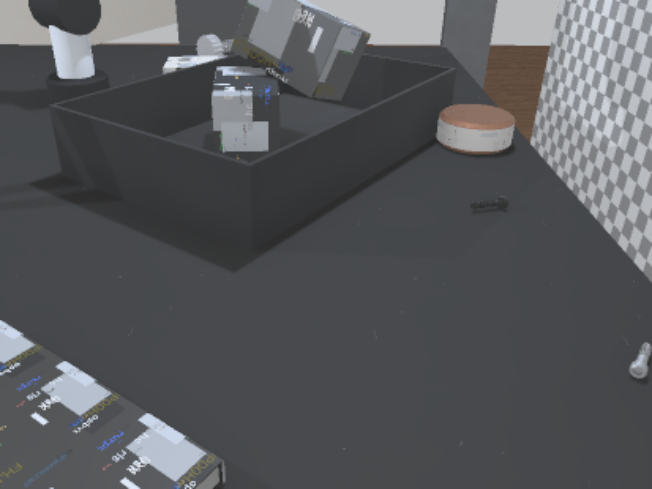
Input: From this vantage point, how far off is the can near column 475, row 128, in centimetres? Round it.
Output: The depth is 69 centimetres.
Input: Give me the range from the camera to the box near column 299, row 41. Report lengths in centimetres. Round it.
Output: The box near column 299, row 41 sits about 64 centimetres away.
Input: Which object has the greater depth, the spot at pixel column 206, row 324 or the spot at pixel column 226, row 410?
Output: I'd go with the spot at pixel column 206, row 324.
Input: Determine whether the spot at pixel column 185, row 103 is located at a distance greater than 32 centimetres from the camera.
Output: yes
Input: What is the distance between the camera and the spot at pixel column 344, row 445, in centimetres? Round it.
Output: Around 33 centimetres.
Input: Looking at this photo, is the spot at pixel column 60, row 376 farther from the camera than the spot at pixel column 194, row 134?
Output: no
Input: Can you tell if the spot at pixel column 231, row 425 is more than 84 centimetres away from the camera?
Output: no
